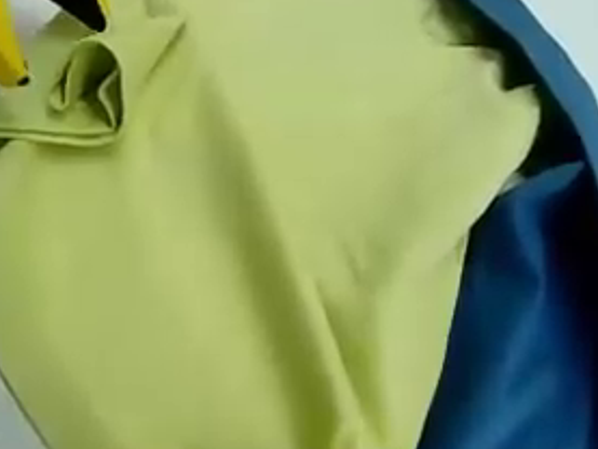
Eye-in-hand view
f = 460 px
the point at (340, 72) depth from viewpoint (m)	0.19
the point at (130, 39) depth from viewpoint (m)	0.16
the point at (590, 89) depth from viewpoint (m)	0.19
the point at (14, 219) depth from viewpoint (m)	0.14
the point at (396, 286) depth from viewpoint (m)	0.13
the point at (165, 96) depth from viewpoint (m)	0.17
